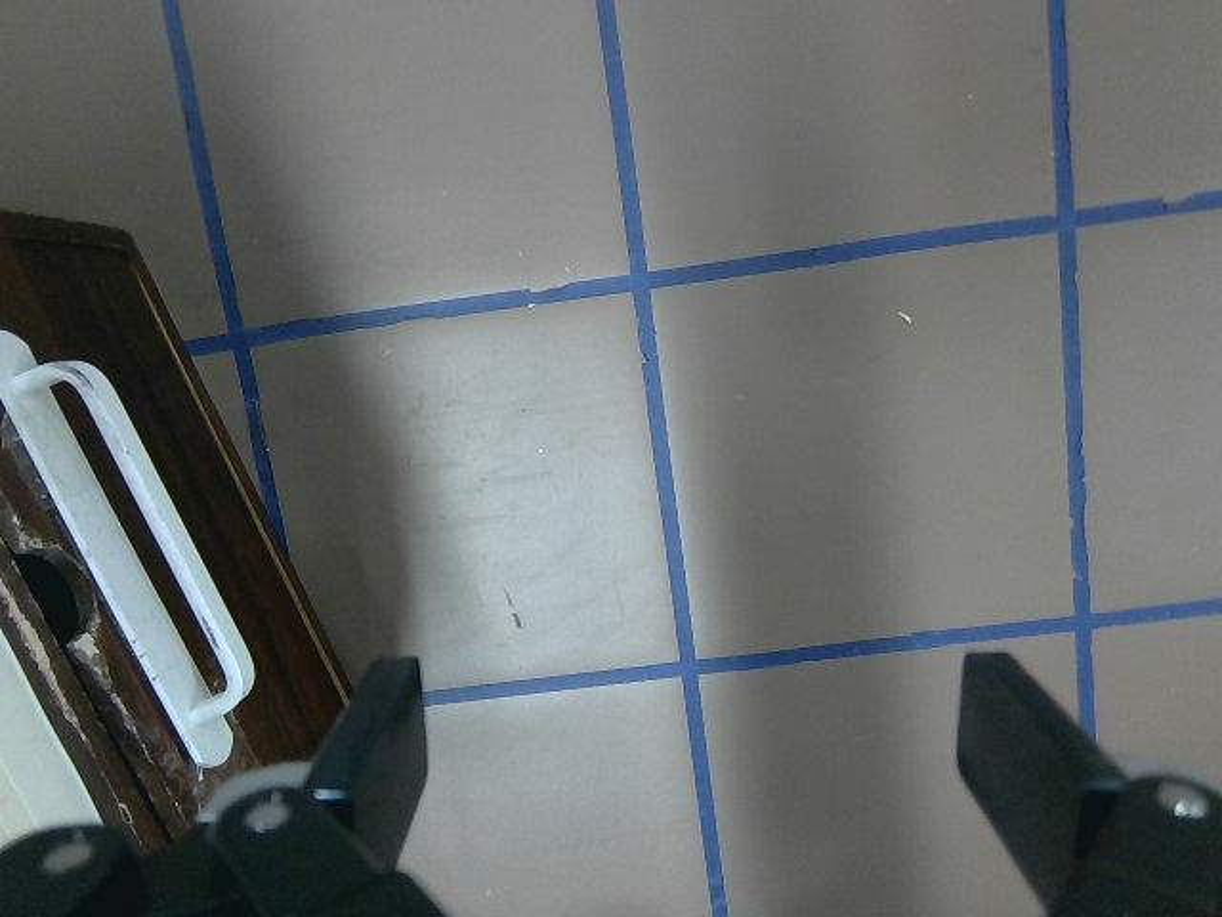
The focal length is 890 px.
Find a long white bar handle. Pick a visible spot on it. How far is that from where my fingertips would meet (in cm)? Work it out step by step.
Where the fingertips would meet: pixel (690, 671), depth ≈ 15.9 cm
Long white bar handle: pixel (197, 711), depth ≈ 37.8 cm
Forward = object depth - fingertip depth = 37.8 - 15.9 = 21.9 cm
Right of the fingertips ≈ -19.3 cm
Down from the fingertips ≈ 7.0 cm
Distance = √(forward² + right² + down²) = √(21.9² + (-19.3)² + 7.0²) = 30.0 cm
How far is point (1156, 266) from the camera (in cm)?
49.9
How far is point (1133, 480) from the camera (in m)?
0.522
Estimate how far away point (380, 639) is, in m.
0.552
